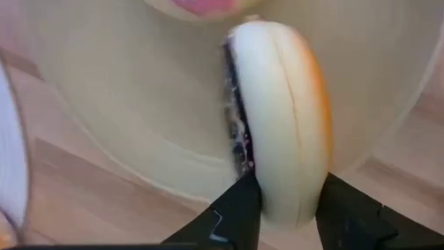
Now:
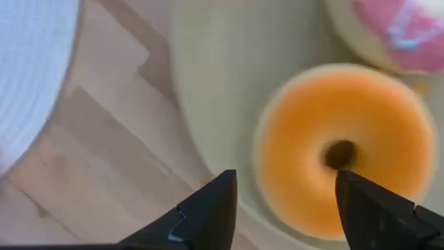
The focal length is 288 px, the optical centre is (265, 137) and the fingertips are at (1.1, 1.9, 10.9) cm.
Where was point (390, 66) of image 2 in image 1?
[196, 18]
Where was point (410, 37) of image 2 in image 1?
out of view
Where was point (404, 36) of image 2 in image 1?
out of view
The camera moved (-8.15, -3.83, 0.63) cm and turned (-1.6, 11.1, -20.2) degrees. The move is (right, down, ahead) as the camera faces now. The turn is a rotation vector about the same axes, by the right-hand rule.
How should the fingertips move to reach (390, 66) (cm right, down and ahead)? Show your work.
Match in image 1: (196, 18)
Lens distortion: small
Without the rotation = (196, 18) rotated by (1.6, -11.1, 20.2) degrees = (185, -26)
Shift in x = 185 − 390 = -205 px
Pixels from centre = 185 − 265 = -80 px
Depth = (focal length × move right − pixels from centre × move ahead) / shift = (288 × (-8.15) − (-80) × 0.63) / (-205) = (-2347.2 − (-50.4)) / (-205) = -2296.8 / (-205) = 11.2 cm
Right of the camera = (x − centre x) × depth / focal length = (390 − 265) × 11.2 / 288 = 4.9 cm
Down from the camera = (y − centre y) × depth / focal length = (66 − 137) × 11.2 / 288 = -2.8 cm
From the fingertips = (right, down, depth) − fingertips = (4.9, -2.8, 11.2) − (1.1, 1.9, 10.9) = (3.8, -4.7, 0.3) cm
Between the fingers? no
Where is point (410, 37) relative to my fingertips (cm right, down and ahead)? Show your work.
Match in image 1: out of view, so can't triangulate
Depth ≈ 10.2 cm
Right of the camera = (x − centre x) × depth / focal length = (410 − 265) × 10.2 / 288 = 5.1 cm
Down from the camera = (y − centre y) × depth / focal length = (37 − 137) × 10.2 / 288 = -3.5 cm
From the fingertips = (right, down, depth) − fingertips = (5.1, -3.5, 10.2) − (1.1, 1.9, 10.9) = (4.0, -5.4, -0.7) cm
Between the fingers? no
